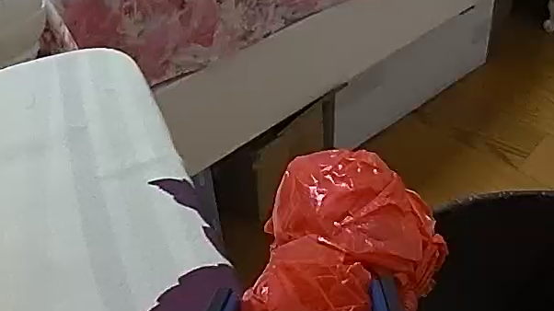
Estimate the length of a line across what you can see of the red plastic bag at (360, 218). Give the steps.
Real size ≈ 4.4 cm
Edge pixels: (284, 177), (442, 263)
Size in pixels = √((442 - 284)² + (263 - 177)²) = 180 px
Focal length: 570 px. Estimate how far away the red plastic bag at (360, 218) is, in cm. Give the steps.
Depth = focal length × real size / size in pixels = 570 × 4.4 / 180 = 13.9 cm
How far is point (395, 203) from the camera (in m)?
0.132
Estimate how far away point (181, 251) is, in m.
0.220
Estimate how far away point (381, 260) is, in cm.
12.2
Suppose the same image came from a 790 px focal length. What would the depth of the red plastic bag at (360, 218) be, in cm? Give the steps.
Depth = focal length × real size / size in pixels = 790 × 4.4 / 180 = 19.3 cm
